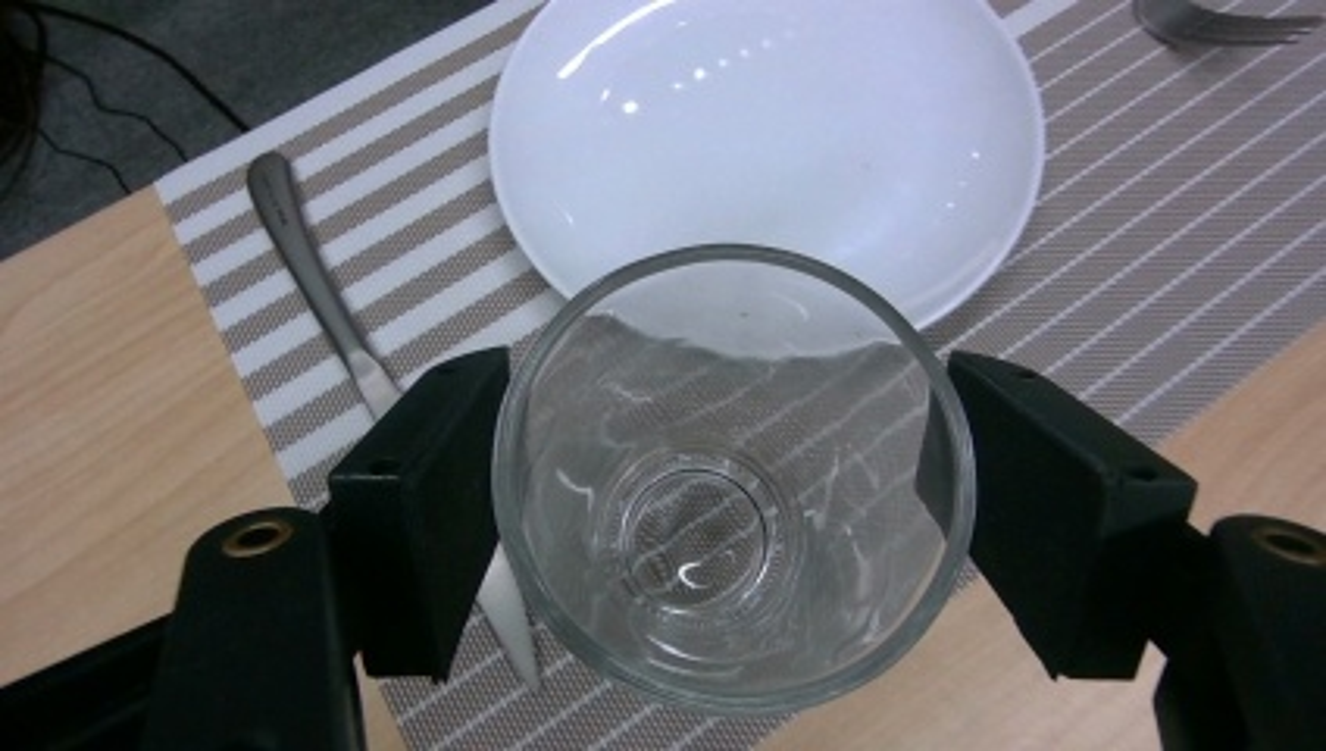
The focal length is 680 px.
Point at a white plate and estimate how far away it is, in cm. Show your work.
Pixel: (817, 129)
Edge pixels: (492, 162), (1039, 162)
Apparent size = 1039 - 492 = 547 px
True size: about 19.5 cm
Distance = focal length * true size / apparent size = 680 * 19.5 / 547 = 24.2 cm
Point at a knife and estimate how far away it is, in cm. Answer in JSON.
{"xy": [270, 170], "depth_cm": 27.0}
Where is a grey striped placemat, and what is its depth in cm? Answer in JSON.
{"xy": [1158, 289], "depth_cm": 23.3}
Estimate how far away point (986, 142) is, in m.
0.244
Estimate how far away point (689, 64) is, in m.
0.270
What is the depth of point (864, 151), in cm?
25.4
